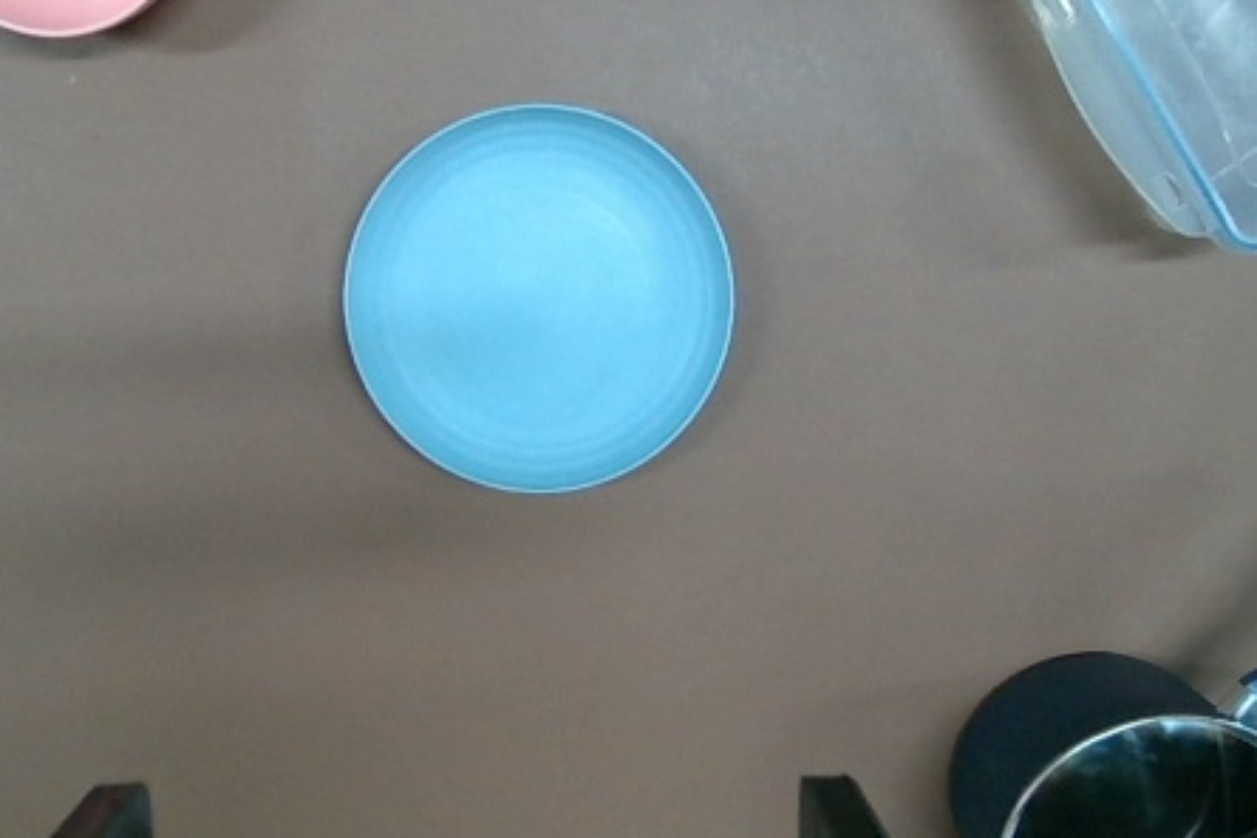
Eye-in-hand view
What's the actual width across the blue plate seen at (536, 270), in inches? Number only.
7.9
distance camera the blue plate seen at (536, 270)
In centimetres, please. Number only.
57.5
